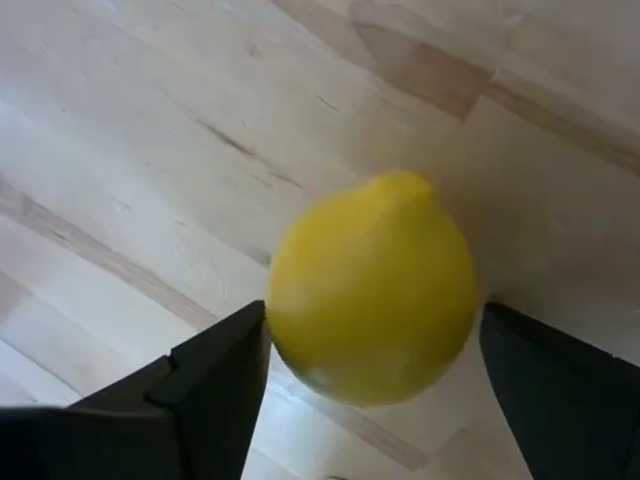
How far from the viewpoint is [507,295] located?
0.102 metres

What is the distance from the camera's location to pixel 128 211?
14.5 centimetres

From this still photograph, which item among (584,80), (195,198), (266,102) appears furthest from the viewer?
(195,198)

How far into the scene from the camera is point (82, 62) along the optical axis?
125 mm

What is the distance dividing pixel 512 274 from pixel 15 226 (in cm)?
18.6

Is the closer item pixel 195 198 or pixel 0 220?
pixel 195 198

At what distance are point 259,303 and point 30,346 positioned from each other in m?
0.180

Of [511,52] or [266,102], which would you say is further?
[266,102]

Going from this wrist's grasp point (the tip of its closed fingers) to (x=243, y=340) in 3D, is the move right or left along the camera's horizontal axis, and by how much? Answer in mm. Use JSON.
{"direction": "left", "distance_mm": 30}

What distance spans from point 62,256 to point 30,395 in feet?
0.413

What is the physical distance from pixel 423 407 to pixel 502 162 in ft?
0.258

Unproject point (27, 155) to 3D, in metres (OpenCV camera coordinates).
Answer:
(-0.103, -0.030, 0.155)

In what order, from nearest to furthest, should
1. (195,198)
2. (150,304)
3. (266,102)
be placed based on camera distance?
(266,102) → (195,198) → (150,304)

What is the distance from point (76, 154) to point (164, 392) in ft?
0.363

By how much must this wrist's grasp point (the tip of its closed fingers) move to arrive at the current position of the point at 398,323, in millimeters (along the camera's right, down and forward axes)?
(1, -3, -20)

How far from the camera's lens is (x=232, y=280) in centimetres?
13.9

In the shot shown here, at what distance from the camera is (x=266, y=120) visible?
108 millimetres

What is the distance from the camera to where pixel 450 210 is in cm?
9.8

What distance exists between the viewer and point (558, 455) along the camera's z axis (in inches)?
2.87

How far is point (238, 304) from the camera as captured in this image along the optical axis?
14.2 centimetres

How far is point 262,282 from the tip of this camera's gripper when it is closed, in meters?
0.041

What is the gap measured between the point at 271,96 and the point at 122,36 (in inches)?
1.79

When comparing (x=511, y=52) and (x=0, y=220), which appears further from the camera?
(x=0, y=220)

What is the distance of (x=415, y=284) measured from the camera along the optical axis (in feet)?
0.291

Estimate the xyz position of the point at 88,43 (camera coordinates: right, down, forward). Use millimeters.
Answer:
(-63, -54, 121)

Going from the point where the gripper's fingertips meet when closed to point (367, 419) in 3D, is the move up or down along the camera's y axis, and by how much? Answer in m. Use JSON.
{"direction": "down", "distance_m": 0.040}

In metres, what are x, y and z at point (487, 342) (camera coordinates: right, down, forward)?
(0.040, 0.024, 0.100)
